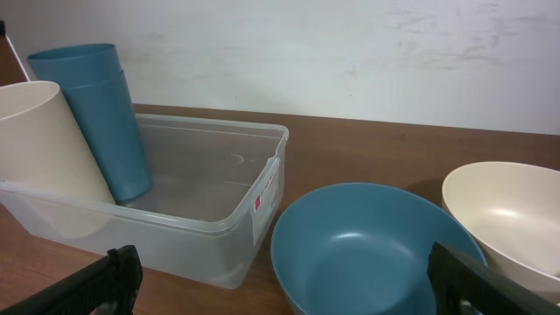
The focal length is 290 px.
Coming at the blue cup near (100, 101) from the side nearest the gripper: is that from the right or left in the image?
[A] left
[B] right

B

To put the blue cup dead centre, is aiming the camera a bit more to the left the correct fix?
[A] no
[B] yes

B

